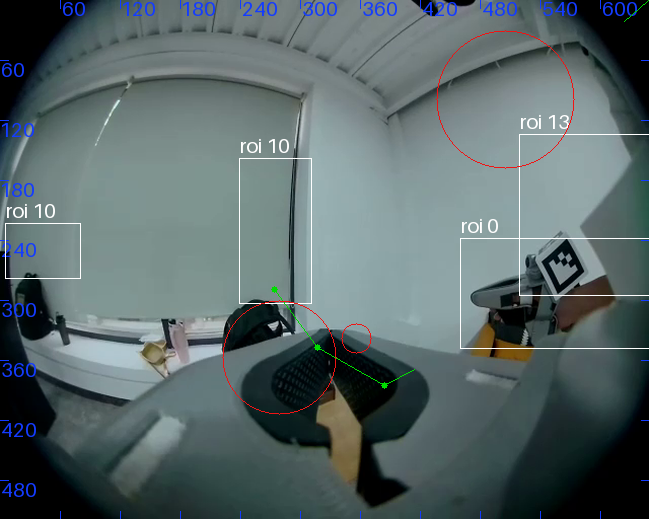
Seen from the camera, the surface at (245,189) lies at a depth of 94 cm.
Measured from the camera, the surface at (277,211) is 107 cm away.
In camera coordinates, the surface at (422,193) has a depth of 125 cm.
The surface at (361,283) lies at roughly 115 cm from the camera.
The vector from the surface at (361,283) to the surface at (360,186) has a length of 77 cm.
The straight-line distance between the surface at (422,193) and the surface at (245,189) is 149 cm.
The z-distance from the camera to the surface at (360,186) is 115 cm.
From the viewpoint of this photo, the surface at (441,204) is 111 cm away.
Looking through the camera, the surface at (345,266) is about 107 cm away.
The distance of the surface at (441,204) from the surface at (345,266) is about 100 cm.
